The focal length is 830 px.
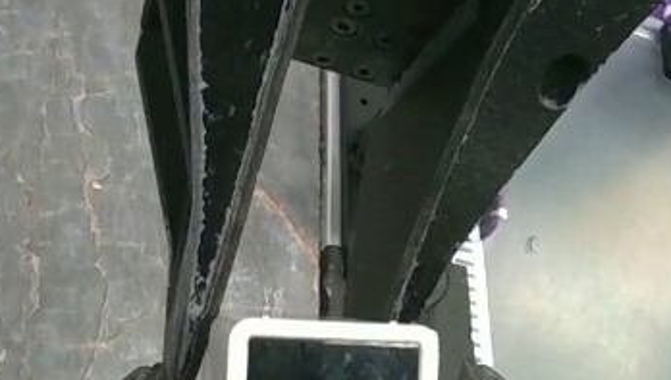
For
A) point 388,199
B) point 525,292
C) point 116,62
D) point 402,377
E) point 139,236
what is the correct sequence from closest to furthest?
point 402,377, point 388,199, point 139,236, point 116,62, point 525,292

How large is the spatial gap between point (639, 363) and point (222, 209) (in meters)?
0.588

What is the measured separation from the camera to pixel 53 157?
1.681 ft

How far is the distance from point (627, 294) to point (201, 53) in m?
0.622

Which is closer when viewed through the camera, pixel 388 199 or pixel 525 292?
pixel 388 199

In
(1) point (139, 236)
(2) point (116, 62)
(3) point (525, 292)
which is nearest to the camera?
(1) point (139, 236)

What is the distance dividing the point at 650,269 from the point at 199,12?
661 mm

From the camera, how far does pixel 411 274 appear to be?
0.151 metres

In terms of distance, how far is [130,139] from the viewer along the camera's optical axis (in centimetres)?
54.4

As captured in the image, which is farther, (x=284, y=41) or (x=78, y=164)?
(x=78, y=164)

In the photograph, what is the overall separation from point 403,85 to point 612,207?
0.590m

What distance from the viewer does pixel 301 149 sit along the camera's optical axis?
1.981 feet

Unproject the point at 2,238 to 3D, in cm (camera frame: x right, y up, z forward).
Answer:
(-19.1, -2.8, 47.2)

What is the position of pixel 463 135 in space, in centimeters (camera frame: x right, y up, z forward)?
(2.1, 0.9, 14.0)

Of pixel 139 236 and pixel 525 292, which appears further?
pixel 525 292

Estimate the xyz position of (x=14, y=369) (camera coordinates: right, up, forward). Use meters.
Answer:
(-0.173, -0.097, 0.438)

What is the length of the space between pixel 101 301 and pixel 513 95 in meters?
0.389

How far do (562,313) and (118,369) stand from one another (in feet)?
1.133

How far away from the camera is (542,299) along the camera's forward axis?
2.084 ft

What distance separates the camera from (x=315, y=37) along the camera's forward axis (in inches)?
7.09

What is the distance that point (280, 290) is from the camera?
538 mm

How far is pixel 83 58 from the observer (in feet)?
1.833

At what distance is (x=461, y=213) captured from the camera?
0.482 feet
